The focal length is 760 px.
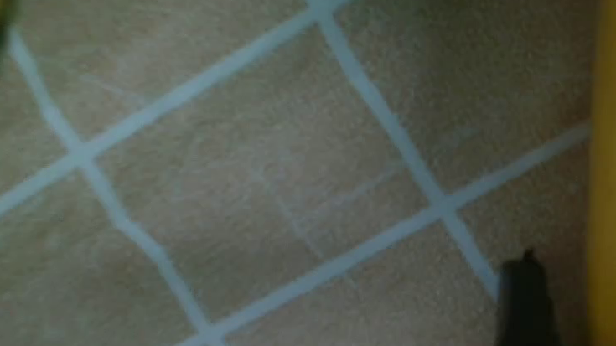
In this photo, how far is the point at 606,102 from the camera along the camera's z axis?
10.3 cm

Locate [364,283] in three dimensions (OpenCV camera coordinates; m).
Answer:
(0.010, 0.020, 0.139)

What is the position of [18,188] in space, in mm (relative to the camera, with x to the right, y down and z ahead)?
(-54, 3, 150)

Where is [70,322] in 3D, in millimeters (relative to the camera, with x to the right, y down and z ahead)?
(-46, 29, 156)

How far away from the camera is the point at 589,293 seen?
0.114m

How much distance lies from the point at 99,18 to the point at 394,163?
0.058 meters

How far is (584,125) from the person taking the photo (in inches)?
4.82

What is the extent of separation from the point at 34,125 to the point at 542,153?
92mm

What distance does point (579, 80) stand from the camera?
12.1 cm

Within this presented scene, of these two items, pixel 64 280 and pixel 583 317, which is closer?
pixel 583 317

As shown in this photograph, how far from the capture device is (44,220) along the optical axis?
151 mm

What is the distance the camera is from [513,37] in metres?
0.121

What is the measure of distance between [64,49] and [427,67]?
65 mm

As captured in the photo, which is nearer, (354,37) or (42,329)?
(354,37)

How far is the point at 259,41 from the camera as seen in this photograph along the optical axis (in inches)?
5.19

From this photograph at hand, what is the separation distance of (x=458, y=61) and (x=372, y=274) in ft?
0.137

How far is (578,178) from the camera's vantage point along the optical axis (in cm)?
12.5

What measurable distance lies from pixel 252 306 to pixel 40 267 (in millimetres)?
42

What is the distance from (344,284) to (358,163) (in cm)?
2.3

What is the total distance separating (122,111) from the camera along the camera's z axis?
0.462 feet

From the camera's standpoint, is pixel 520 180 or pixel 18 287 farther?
pixel 18 287
